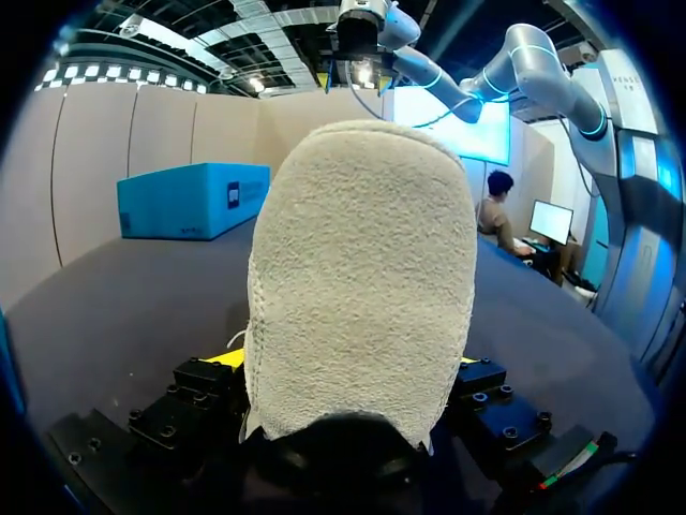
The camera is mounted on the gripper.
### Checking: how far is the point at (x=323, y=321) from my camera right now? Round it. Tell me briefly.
About 5 cm.

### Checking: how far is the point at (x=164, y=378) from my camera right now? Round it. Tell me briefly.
About 10 cm.

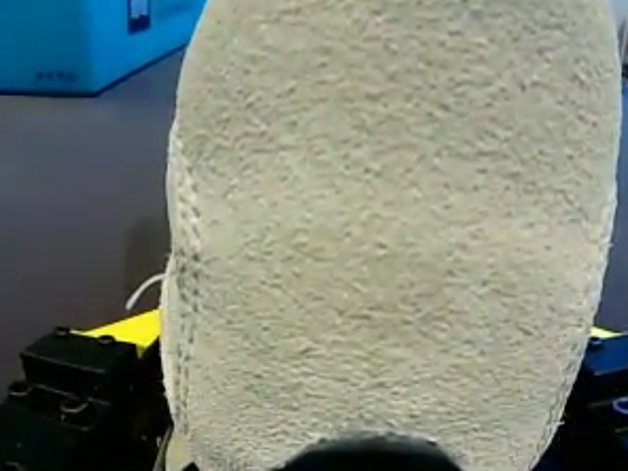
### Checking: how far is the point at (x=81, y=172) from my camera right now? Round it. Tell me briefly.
About 24 cm.

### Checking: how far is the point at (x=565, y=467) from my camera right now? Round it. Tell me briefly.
About 7 cm.

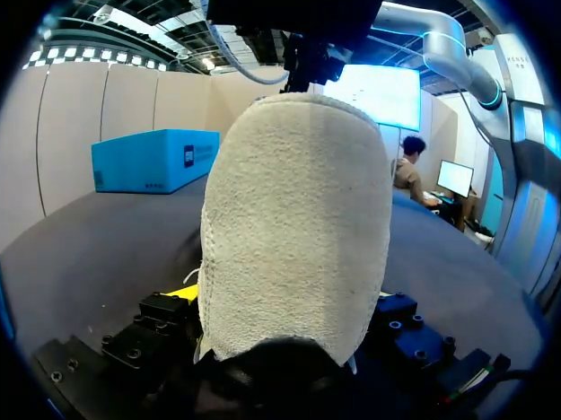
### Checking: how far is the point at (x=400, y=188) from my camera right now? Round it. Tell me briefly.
About 165 cm.

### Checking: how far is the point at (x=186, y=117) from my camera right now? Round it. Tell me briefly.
About 212 cm.

